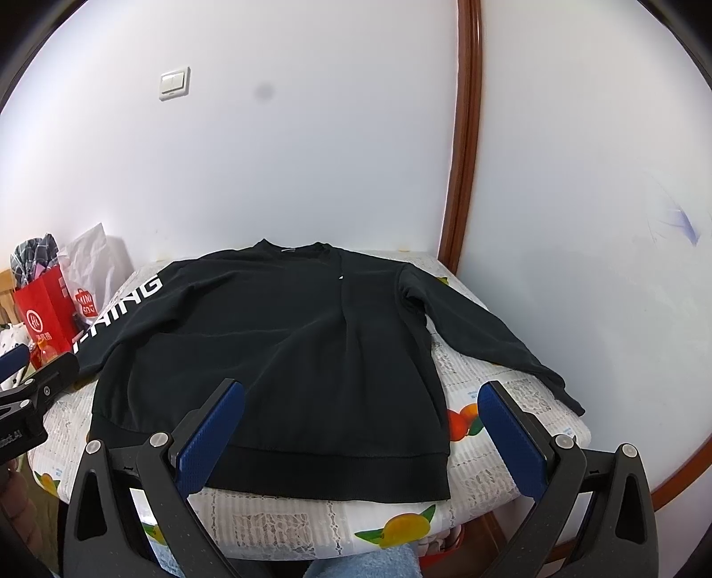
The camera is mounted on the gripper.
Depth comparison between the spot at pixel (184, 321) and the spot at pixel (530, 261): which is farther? The spot at pixel (530, 261).
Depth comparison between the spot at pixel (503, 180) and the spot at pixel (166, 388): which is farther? The spot at pixel (503, 180).
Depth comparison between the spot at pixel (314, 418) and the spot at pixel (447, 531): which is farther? The spot at pixel (314, 418).
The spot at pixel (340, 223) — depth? 77.9 centimeters.
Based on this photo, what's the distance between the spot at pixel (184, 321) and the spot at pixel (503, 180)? 84.0 centimeters.
